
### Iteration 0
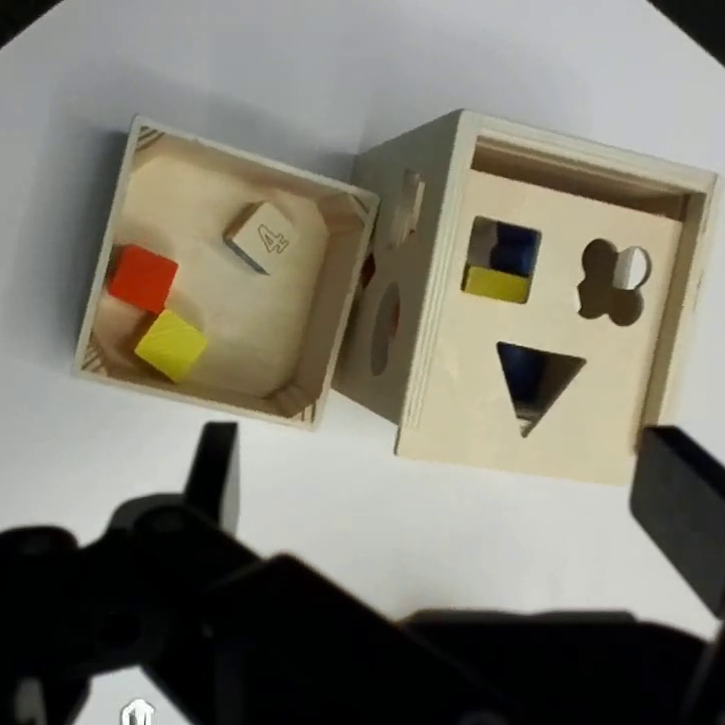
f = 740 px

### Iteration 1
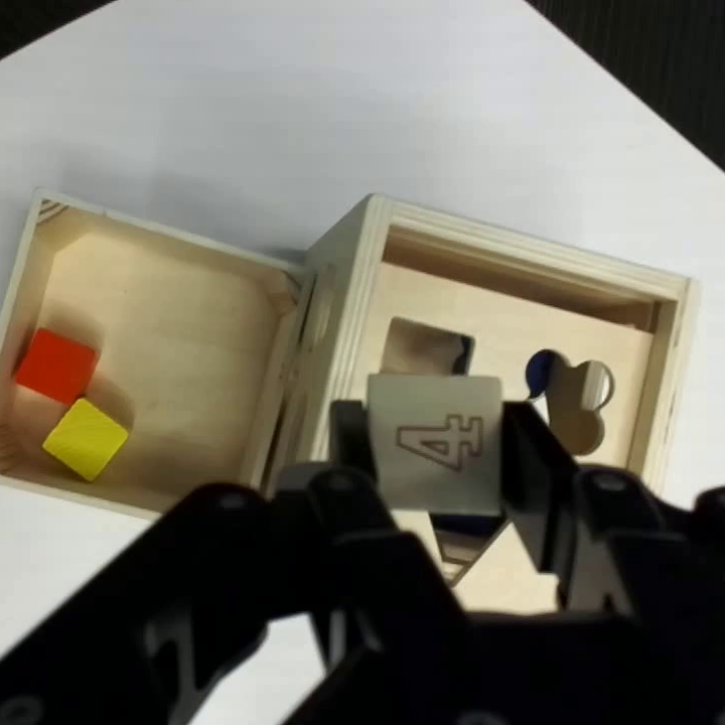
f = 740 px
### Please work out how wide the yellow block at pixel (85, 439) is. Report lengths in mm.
From the image, the width of the yellow block at pixel (85, 439) is estimated at 31 mm.

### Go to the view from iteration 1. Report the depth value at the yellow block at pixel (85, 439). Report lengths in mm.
The range from the camera to the yellow block at pixel (85, 439) is 361 mm.

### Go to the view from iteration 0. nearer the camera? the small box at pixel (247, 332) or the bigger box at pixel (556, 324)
Between the small box at pixel (247, 332) and the bigger box at pixel (556, 324), the one closer to the camera is the bigger box.

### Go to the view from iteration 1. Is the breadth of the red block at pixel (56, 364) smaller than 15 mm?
nope

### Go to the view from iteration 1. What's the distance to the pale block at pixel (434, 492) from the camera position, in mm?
Measured from the camera, the pale block at pixel (434, 492) is 162 mm away.

